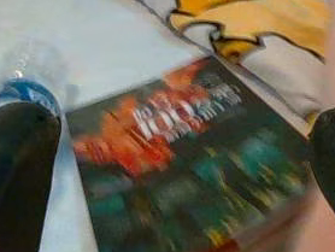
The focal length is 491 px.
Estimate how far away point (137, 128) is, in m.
0.37
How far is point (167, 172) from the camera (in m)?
0.32
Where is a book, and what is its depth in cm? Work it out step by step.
Location: (181, 175)
Edges: (90, 209), (297, 130)
Size in the image = sqrt((297 - 90)^2 + (209 - 130)^2) = 222 px
True size: about 14.0 cm
Depth = focal length * true size / size in the image = 491 * 14.0 / 222 = 31.0 cm
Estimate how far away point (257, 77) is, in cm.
42.6
